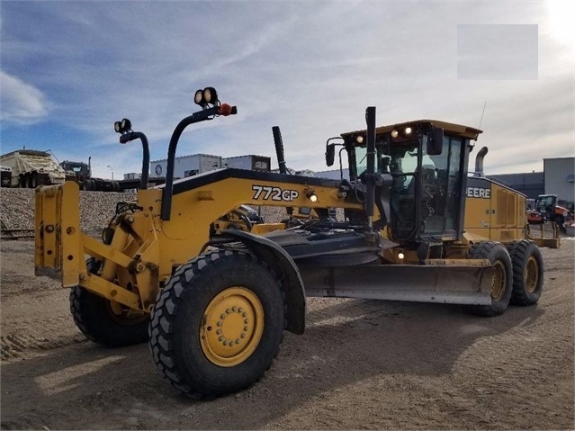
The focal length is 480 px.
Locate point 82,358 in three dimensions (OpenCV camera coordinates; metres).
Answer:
(-1.97, 1.38, 4.59)

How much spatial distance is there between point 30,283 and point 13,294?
0.91m

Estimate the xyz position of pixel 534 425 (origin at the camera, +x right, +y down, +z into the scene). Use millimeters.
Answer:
(1691, 1438, 3275)

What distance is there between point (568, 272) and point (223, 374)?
33.1 ft

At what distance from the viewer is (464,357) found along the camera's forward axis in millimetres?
4777

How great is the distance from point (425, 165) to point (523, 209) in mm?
3708

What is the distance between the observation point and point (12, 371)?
422cm

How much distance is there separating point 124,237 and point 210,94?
1.47 metres

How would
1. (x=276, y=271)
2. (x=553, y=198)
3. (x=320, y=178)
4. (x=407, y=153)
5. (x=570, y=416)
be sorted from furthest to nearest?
1. (x=553, y=198)
2. (x=407, y=153)
3. (x=320, y=178)
4. (x=276, y=271)
5. (x=570, y=416)

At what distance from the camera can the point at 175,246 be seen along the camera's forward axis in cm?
420

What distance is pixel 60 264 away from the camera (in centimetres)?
367

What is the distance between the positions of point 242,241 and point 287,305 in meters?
0.70

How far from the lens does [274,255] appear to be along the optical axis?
4141 mm

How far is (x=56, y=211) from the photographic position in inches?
149

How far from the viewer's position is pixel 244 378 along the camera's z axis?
371 centimetres

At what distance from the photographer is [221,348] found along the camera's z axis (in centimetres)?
368

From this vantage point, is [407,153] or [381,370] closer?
[381,370]

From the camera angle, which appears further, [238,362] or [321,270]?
[321,270]

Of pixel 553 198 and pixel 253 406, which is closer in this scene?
pixel 253 406

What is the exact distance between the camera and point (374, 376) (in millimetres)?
4188

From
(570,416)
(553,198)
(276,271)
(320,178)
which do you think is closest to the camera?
(570,416)

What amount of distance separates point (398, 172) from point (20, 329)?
5084 millimetres

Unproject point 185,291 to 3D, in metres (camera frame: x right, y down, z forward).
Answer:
(-0.74, 0.55, 3.46)
